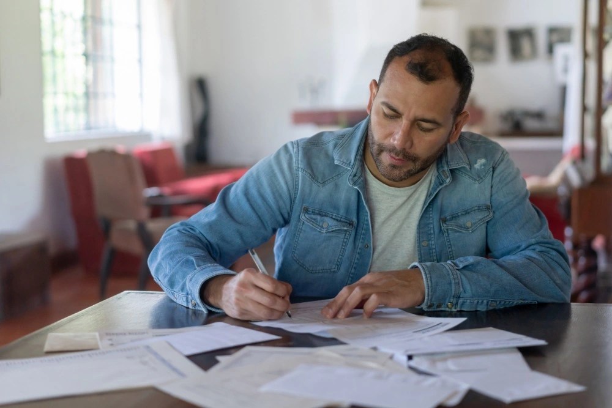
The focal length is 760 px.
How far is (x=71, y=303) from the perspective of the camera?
4332 mm

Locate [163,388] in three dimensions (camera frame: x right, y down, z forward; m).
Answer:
(-0.19, 0.24, 0.99)

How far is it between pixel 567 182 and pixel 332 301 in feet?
8.48

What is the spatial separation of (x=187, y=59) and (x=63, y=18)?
2.57m

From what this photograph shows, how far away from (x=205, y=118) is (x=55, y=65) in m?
2.71

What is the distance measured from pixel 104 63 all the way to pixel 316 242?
514cm

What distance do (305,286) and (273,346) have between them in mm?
495

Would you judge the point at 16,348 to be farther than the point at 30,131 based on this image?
No

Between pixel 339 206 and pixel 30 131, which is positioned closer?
pixel 339 206

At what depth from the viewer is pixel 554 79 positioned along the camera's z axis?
7.93 m

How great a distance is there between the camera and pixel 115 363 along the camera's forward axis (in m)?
1.09

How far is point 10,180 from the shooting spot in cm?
468

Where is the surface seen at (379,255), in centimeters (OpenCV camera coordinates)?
(16, 11, 169)

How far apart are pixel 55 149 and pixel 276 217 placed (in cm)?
397

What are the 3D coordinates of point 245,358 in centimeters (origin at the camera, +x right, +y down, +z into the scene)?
(-9, 22, 111)

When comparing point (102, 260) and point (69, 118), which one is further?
point (69, 118)

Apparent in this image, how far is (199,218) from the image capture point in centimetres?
163

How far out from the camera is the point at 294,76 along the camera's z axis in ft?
26.7

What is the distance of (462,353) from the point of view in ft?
3.74

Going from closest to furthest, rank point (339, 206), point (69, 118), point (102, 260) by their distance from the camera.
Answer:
point (339, 206) → point (102, 260) → point (69, 118)

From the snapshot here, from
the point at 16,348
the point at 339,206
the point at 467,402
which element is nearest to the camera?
the point at 467,402

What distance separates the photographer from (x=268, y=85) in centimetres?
822

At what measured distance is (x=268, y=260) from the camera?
446cm
